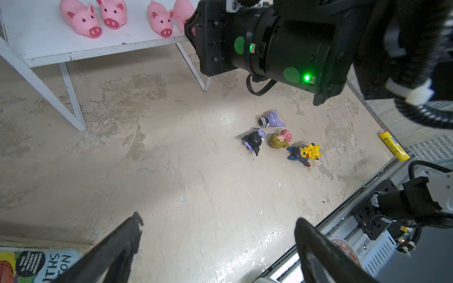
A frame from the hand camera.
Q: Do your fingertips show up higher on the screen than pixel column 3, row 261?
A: Yes.
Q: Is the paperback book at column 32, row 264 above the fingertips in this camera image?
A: No.
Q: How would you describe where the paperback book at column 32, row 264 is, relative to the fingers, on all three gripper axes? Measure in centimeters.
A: Head 24.0cm left, 14.6cm down and 5.6cm forward.
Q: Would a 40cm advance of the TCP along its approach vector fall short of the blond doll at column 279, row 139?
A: no
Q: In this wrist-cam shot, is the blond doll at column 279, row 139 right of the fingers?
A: yes
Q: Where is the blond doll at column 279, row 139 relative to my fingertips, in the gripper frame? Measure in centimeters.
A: Shift 15.6cm right, 9.4cm down and 28.2cm forward.
